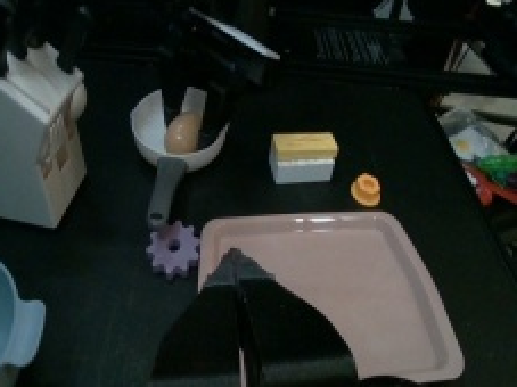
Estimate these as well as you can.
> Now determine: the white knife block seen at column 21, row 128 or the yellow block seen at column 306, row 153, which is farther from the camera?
The yellow block.
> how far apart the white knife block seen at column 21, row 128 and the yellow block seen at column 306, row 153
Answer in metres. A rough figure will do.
0.28m.
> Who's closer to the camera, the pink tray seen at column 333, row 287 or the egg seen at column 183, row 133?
The pink tray.
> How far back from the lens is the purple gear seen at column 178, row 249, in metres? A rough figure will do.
0.35m.
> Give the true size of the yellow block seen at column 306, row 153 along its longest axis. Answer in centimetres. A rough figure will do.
8cm.
